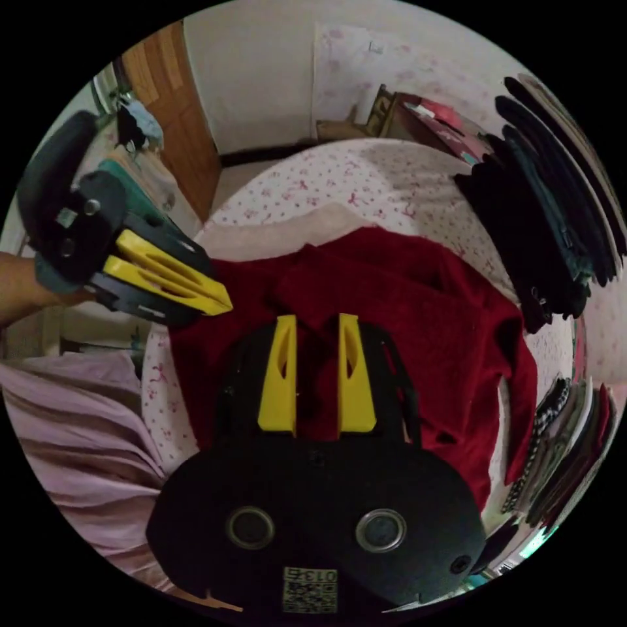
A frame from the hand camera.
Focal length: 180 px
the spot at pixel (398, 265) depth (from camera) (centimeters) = 17.1
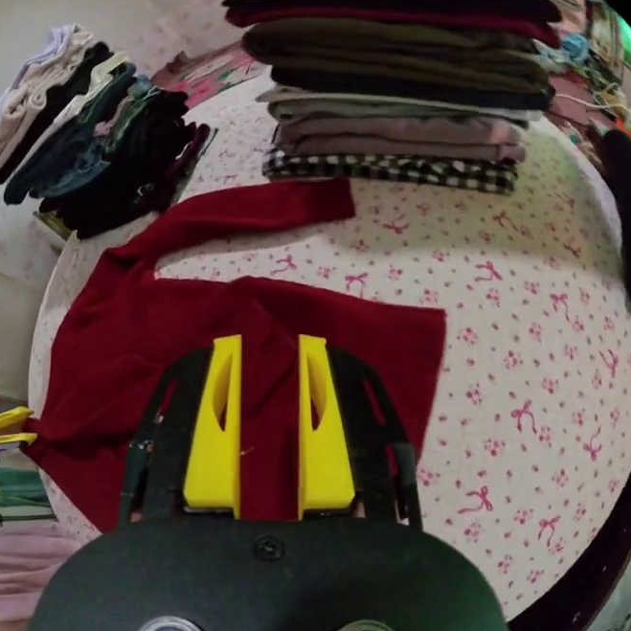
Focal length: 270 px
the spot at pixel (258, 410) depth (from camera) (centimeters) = 25.2
